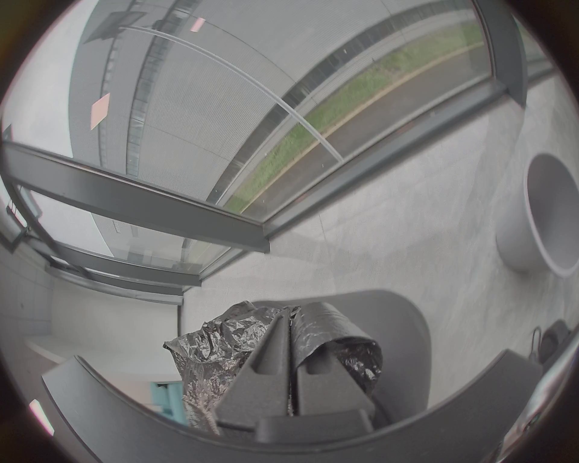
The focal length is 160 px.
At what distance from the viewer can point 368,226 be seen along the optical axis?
502mm

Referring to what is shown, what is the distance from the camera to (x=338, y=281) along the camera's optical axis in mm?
529

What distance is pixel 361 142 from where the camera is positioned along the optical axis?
50.1 cm

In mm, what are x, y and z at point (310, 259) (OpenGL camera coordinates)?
(84, -117, -630)

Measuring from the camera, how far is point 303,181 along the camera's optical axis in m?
0.639

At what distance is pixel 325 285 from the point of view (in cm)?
55.7

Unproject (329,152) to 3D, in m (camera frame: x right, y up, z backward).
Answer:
(0.146, 0.291, -0.531)

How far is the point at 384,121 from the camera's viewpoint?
1.399 ft

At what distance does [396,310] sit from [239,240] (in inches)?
25.02

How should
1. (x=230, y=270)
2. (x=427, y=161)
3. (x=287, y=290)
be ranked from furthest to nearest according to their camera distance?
(x=230, y=270) > (x=287, y=290) > (x=427, y=161)

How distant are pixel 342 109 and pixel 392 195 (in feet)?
1.062

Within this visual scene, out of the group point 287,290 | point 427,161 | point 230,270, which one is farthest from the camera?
point 230,270

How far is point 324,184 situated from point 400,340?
0.609 meters

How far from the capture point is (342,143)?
1.645ft

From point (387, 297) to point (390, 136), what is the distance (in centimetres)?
54.8

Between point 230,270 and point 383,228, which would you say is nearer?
point 383,228

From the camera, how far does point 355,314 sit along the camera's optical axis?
45.6 cm

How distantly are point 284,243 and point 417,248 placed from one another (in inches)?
21.50

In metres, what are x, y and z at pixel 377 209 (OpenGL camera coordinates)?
(0.300, 0.073, -0.493)

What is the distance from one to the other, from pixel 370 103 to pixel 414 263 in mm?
514

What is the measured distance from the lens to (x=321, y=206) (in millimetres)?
652

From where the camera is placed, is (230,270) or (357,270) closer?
(357,270)
